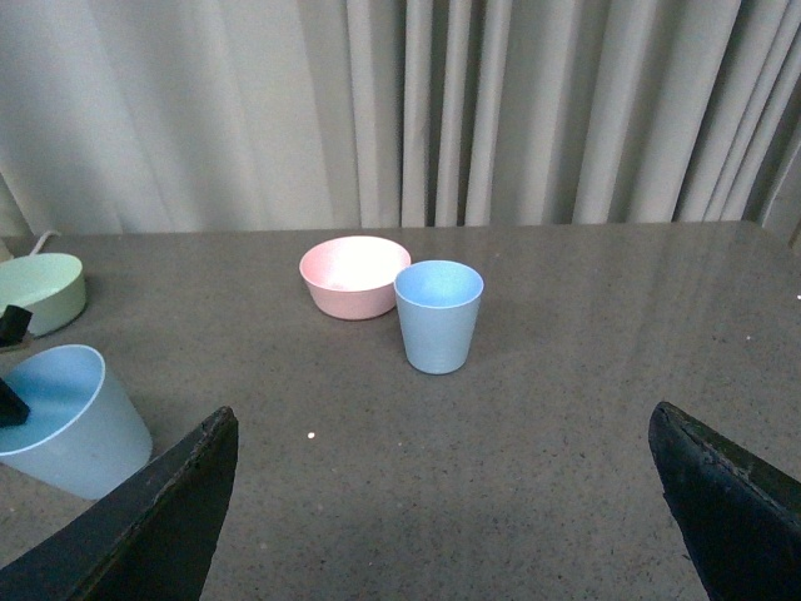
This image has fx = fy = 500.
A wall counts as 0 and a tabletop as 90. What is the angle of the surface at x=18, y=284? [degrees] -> around 39°
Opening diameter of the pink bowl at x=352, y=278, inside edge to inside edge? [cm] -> around 11 centimeters
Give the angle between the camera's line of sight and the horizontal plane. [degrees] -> around 33°
